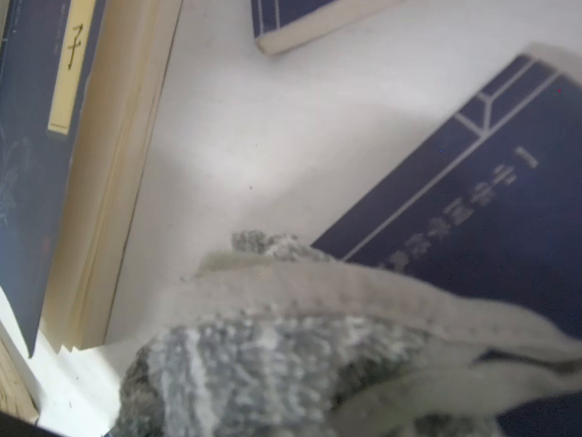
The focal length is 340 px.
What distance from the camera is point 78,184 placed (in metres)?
0.129

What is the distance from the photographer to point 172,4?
132 mm

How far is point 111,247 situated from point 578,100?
14.5 cm

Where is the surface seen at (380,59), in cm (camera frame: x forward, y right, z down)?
(10.1, 2.3, -4.0)

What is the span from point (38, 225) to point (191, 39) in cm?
9.5

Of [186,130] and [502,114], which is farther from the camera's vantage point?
[186,130]

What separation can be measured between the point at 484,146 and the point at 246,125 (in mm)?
67

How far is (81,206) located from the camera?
12.7cm

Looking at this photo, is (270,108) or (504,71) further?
(270,108)

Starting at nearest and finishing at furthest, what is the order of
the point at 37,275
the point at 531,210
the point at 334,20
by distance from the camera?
the point at 531,210
the point at 334,20
the point at 37,275

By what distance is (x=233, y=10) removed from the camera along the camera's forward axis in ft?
0.401

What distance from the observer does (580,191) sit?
0.080 meters

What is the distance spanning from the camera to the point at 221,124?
12.0 centimetres

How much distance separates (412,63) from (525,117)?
1.15 inches

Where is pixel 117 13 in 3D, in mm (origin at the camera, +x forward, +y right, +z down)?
(129, -69, -75)

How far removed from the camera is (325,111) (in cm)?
10.6

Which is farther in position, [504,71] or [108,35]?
[108,35]

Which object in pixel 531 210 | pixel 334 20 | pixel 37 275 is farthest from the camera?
pixel 37 275

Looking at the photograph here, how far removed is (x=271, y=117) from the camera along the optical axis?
4.42 inches

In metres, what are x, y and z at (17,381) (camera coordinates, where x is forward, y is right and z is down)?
(0.157, -0.148, 0.082)

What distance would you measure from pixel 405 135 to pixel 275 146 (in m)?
0.038

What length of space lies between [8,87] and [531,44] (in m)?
0.217

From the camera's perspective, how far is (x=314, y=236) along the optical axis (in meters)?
0.104
